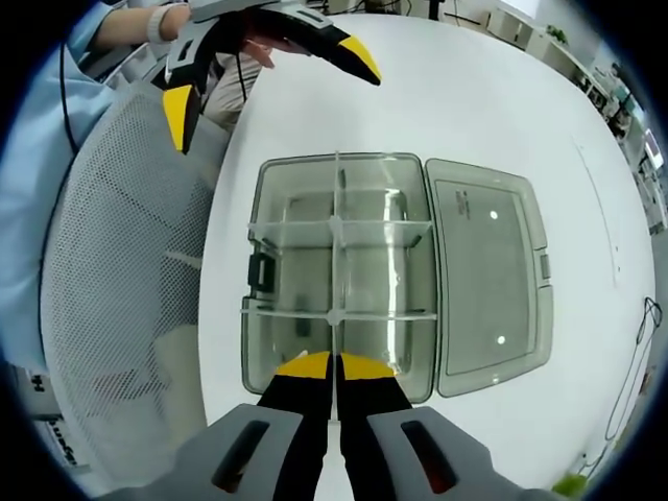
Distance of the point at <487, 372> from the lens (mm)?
About 109mm
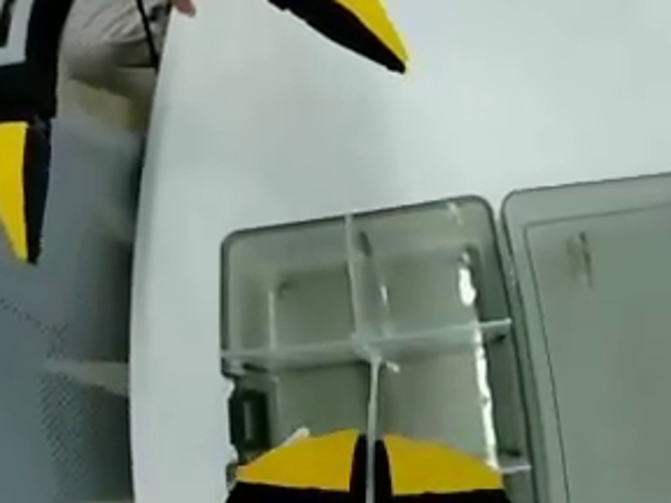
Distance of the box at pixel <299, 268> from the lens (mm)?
About 245mm
